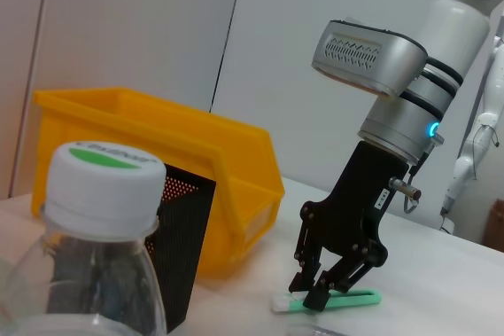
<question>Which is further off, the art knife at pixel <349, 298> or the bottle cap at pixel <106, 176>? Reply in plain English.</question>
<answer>Out of the art knife at pixel <349, 298> and the bottle cap at pixel <106, 176>, the one further from the camera is the art knife.</answer>
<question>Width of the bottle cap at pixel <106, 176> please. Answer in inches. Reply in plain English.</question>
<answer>To grasp the bottle cap at pixel <106, 176>, the gripper must open about 1.2 inches.</answer>
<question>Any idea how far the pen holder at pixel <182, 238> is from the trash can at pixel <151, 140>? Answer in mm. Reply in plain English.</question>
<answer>The segment joining the pen holder at pixel <182, 238> and the trash can at pixel <151, 140> has a length of 123 millimeters.</answer>
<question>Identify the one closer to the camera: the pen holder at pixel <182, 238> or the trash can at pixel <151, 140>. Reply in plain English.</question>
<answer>Between the pen holder at pixel <182, 238> and the trash can at pixel <151, 140>, the one more in the foreground is the pen holder.</answer>
